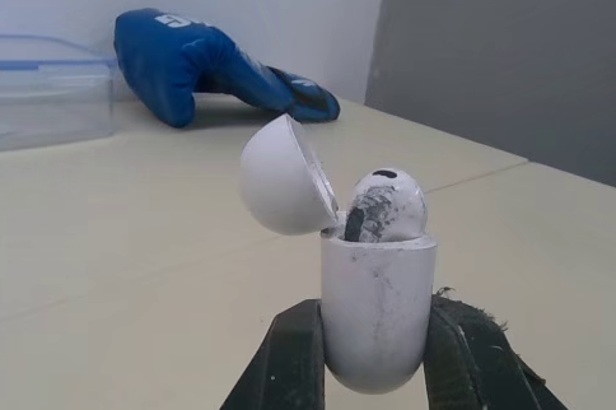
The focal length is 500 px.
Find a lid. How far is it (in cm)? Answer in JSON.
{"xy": [285, 189], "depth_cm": 8.0}
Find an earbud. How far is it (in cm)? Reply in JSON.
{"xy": [387, 209], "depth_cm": 8.1}
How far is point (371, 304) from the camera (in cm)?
8.1
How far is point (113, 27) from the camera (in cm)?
61.9
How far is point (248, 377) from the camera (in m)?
0.070
